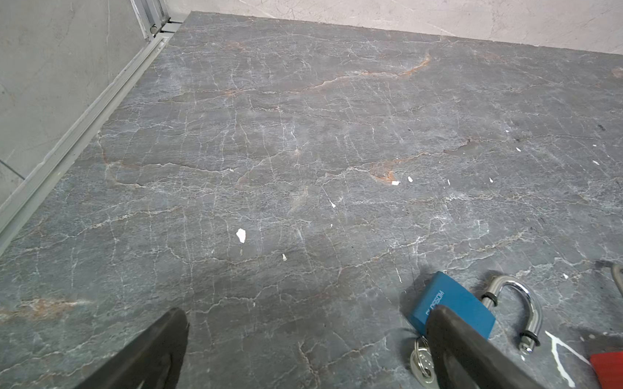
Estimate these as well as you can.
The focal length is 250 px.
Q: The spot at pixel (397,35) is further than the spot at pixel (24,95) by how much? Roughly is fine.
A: Estimated 5 inches.
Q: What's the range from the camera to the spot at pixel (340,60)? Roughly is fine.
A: Depth: 12 inches.
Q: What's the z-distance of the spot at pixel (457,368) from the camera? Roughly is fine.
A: Around 3 inches.
